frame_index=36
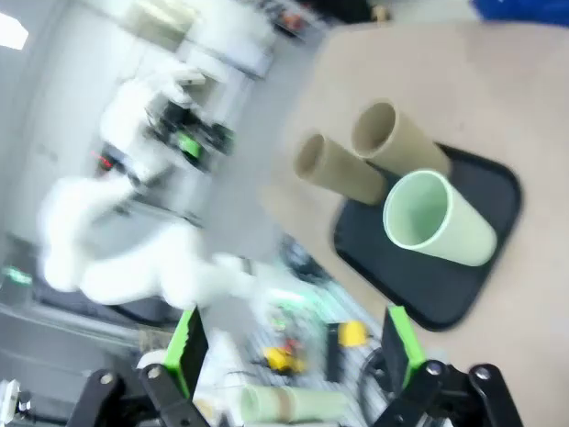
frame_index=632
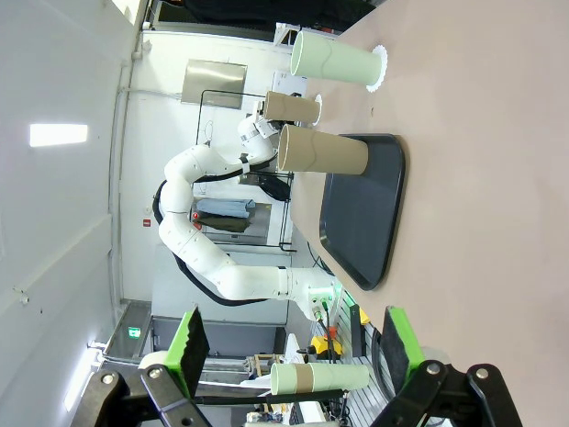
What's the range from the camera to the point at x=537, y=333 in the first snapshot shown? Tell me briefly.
About 30.1 centimetres from the camera.
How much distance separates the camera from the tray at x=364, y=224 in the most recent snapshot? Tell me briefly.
I'd say 59.6 centimetres.
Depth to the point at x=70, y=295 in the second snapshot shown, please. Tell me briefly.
Looks like 277.7 centimetres.
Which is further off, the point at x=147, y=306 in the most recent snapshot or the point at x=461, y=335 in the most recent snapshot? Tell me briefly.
It's the point at x=147, y=306 in the most recent snapshot.
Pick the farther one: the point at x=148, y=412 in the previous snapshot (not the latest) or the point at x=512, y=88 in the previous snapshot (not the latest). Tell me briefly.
The farther one is the point at x=512, y=88 in the previous snapshot (not the latest).
